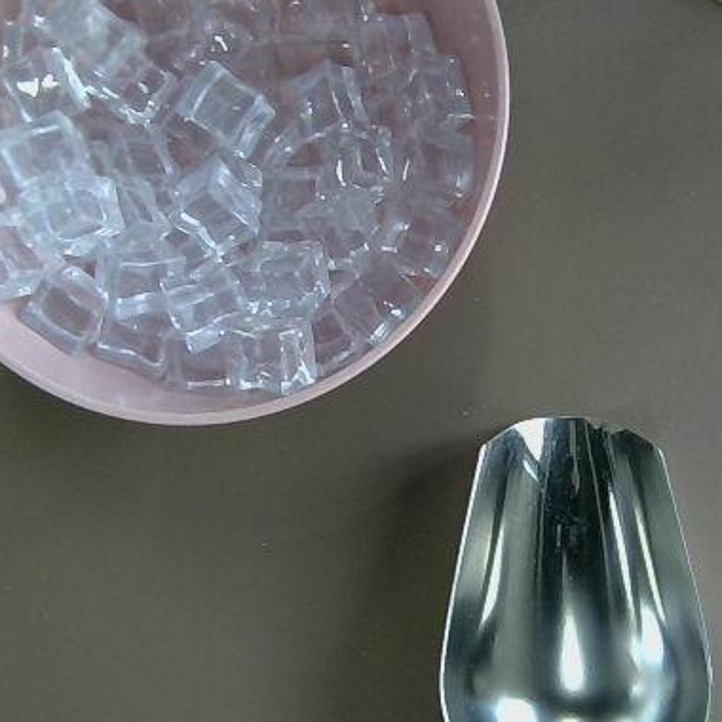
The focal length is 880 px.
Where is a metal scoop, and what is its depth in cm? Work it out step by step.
Pixel: (576, 677)
Endpoints: (443, 646), (705, 646)
Apparent size = 705 - 443 = 262 px
Actual size ≈ 9.6 cm
Depth = focal length · actual size / apparent size = 880 · 9.6 / 262 = 32.2 cm
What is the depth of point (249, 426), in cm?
36.7
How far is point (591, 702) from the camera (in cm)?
33.2
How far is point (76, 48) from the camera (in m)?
0.301
